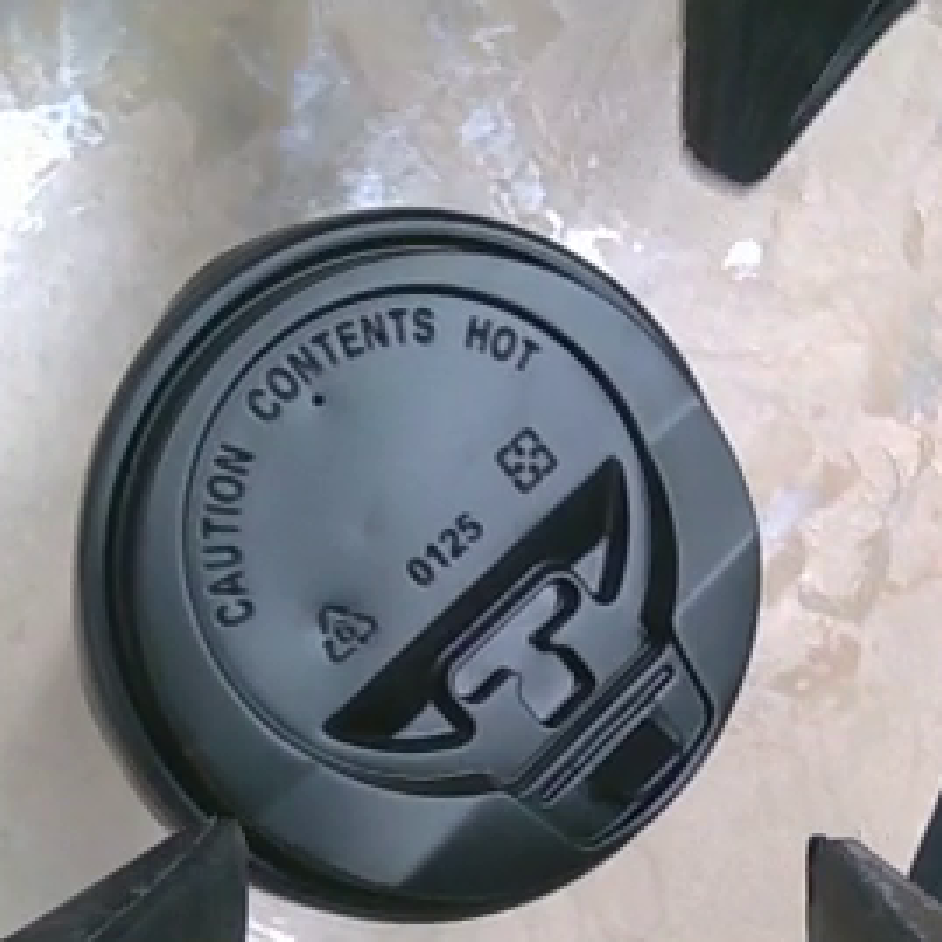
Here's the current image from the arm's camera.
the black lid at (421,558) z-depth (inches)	6
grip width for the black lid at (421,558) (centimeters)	8
